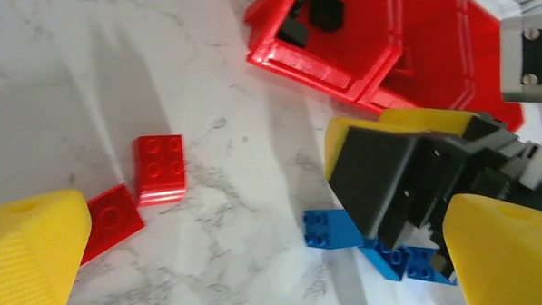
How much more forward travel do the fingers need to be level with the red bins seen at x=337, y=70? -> 9.0 inches.
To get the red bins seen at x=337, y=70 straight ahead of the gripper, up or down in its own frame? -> Down.
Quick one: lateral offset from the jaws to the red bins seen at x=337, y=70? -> Right: 2.5 inches.
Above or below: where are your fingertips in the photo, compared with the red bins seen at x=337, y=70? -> Below.
